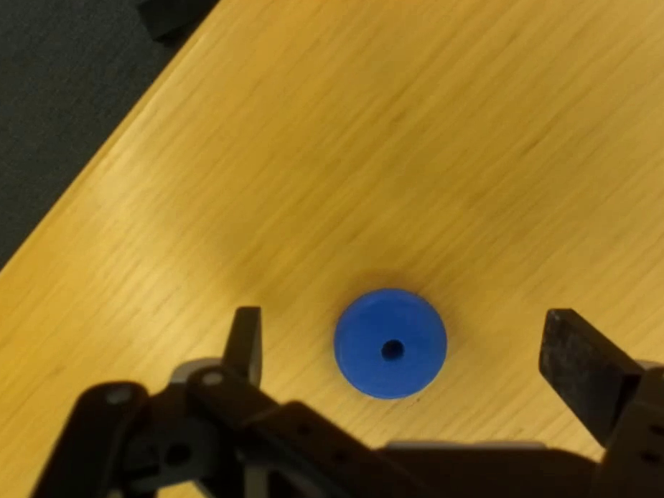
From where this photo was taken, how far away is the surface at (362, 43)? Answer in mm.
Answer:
163
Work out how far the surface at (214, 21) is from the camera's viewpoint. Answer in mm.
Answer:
158
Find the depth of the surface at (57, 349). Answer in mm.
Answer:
177
